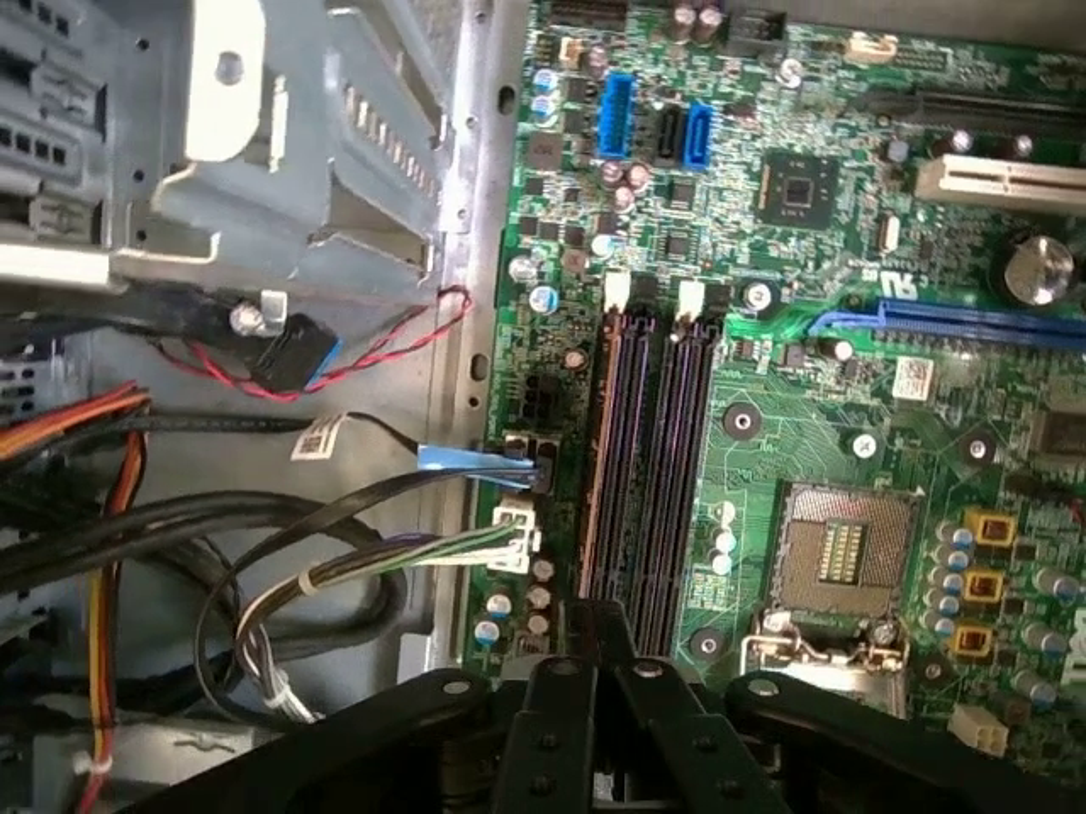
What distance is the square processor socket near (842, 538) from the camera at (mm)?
Approx. 214 millimetres

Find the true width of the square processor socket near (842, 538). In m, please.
Approx. 0.042 metres

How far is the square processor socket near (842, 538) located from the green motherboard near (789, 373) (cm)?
Approx. 5.6 centimetres

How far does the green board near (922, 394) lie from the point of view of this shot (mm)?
Approx. 209 millimetres

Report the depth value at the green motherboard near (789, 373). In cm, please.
Approx. 20.9 centimetres

